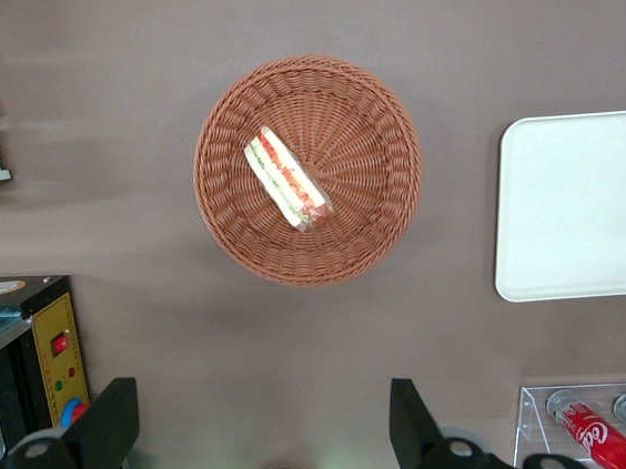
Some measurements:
what is distance between the sandwich located at (288,181) and the basket located at (380,225) Answer: 15.6 cm
What's the distance to pixel (132,389) from the camera position? Answer: 14.2 cm
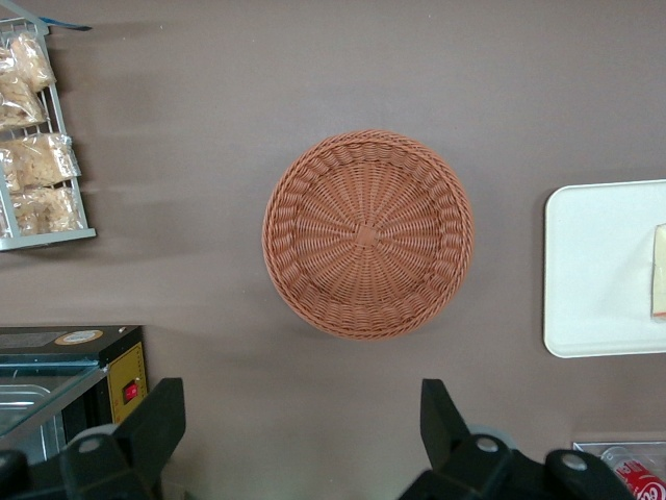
what is distance between pixel (364,27) and pixel (122,35) Answer: 35.1 cm
What's the distance to pixel (201,174) from the camera position? Answer: 60.9 cm
